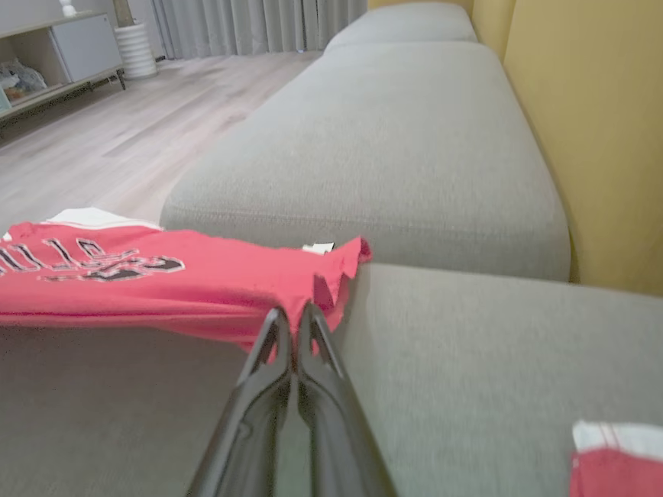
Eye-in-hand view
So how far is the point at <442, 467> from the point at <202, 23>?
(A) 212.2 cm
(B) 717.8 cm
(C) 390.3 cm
C
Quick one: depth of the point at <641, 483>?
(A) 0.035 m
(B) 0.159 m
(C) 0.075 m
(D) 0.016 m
B
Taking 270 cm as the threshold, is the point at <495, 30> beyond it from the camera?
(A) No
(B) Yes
A
